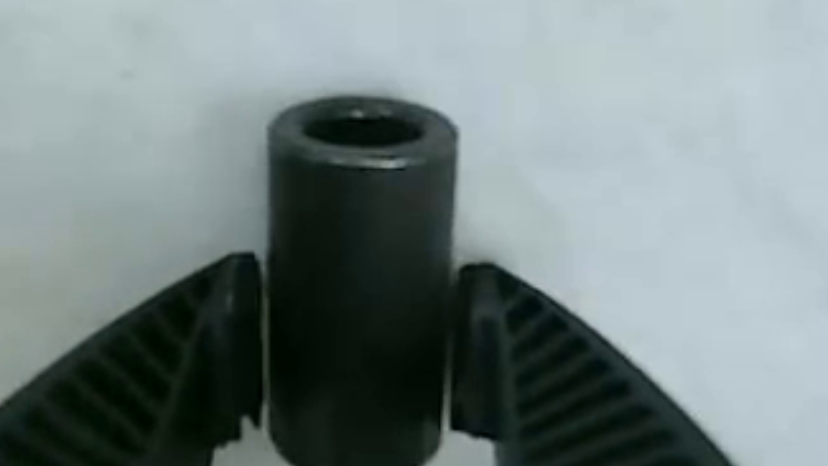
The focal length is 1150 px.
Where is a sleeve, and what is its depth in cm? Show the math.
Position in the image: (360, 291)
Edges: (265, 287), (454, 291)
Size in pixels = √((454 − 265)² + (291 − 287)²) = 189 px
True size ≈ 2.0 cm
Depth = focal length × true size / size in pixels = 1150 × 2.0 / 189 = 12.2 cm
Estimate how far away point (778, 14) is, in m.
0.131
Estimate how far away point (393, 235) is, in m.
0.117
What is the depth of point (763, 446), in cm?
15.0
